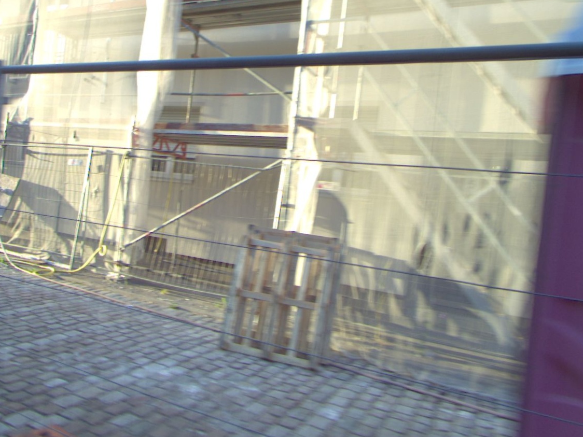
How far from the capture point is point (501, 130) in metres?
7.56

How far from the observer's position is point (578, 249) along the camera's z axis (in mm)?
1569

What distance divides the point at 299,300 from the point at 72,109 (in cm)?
781

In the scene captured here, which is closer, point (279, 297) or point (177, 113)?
point (279, 297)

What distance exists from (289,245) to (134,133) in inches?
146

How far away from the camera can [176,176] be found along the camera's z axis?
10.0m

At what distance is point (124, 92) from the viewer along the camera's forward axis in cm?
1013

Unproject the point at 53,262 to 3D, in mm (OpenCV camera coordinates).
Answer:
(-4268, 763, 8650)

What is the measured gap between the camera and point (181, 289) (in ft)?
23.2

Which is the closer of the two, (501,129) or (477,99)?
(477,99)

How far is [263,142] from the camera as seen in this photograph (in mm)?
7772

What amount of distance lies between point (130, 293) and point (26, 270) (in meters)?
2.02

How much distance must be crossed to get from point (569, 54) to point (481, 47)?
20 centimetres

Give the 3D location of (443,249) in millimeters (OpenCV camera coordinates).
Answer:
(1450, 292, 5295)

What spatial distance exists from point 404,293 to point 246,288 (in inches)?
129

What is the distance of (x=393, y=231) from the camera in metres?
8.03

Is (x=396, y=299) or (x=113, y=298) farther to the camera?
(x=396, y=299)

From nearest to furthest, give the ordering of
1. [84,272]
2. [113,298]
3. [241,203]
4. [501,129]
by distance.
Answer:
[113,298], [501,129], [84,272], [241,203]

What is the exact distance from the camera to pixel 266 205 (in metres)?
8.87

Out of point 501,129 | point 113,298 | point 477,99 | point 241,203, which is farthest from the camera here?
point 241,203

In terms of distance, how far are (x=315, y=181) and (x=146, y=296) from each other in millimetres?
2895

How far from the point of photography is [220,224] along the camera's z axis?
9205 millimetres

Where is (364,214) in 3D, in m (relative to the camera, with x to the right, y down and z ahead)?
(1.09, -0.06, 8.24)
